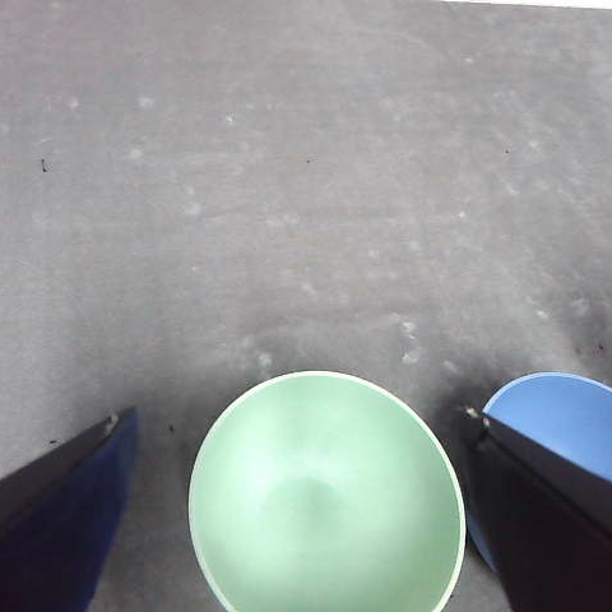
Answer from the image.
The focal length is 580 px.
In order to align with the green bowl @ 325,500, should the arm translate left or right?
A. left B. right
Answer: B
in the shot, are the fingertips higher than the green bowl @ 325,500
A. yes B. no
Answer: A
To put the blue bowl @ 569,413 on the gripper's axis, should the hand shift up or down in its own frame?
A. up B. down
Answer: B
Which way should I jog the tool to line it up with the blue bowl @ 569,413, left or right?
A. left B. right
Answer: B
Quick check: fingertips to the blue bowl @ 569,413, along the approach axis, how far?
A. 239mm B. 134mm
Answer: A
